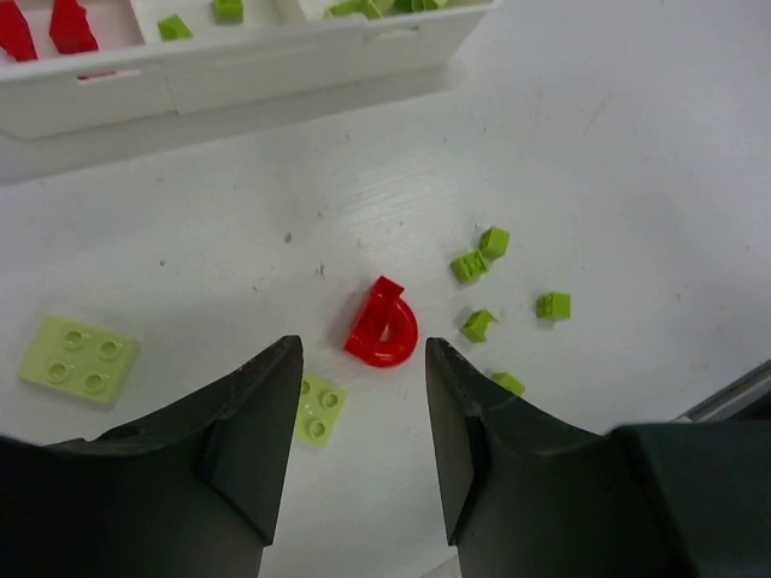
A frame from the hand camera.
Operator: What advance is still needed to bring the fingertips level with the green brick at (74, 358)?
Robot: 1.4 inches
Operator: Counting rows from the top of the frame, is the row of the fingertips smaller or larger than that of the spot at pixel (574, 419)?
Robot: Smaller
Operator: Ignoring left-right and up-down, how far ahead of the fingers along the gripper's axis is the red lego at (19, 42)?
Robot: 6.8 inches
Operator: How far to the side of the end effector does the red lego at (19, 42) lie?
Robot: Left by 7.3 inches
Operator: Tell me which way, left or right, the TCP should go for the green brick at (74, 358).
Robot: Left
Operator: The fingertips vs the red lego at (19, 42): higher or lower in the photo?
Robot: Lower
